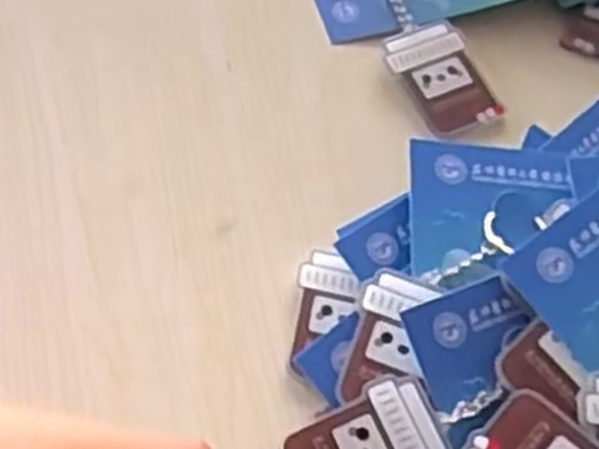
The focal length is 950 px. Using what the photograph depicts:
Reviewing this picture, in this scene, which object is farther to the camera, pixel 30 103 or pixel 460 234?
pixel 30 103

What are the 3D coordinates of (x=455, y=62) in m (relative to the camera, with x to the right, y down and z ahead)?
(0.069, -0.072, 0.425)

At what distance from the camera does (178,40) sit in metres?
0.421

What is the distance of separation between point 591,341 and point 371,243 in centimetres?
8.5

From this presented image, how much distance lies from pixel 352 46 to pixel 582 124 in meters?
0.104

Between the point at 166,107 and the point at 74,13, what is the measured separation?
0.069 metres

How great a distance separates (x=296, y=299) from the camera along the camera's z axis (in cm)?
36.1

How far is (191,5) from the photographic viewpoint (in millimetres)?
432

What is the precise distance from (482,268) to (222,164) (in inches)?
4.41

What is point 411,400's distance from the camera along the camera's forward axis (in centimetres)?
32.4

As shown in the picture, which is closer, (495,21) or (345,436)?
(345,436)

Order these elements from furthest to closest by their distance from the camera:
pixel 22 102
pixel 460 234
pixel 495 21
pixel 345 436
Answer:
pixel 495 21, pixel 22 102, pixel 460 234, pixel 345 436

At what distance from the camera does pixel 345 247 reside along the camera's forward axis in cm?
36.4

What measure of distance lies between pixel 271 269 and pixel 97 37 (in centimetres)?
14.0

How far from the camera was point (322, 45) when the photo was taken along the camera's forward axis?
42.5 centimetres

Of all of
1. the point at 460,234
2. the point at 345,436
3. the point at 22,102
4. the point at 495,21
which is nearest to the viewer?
the point at 345,436

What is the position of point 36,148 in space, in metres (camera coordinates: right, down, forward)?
(-0.109, -0.032, 0.385)

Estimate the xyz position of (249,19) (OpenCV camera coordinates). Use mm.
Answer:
(-23, -93, 427)

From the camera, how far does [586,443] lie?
0.318 meters

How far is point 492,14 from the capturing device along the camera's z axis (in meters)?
0.448

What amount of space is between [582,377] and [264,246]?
123 millimetres

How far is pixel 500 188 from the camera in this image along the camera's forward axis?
1.214 ft

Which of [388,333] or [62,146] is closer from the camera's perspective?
[388,333]
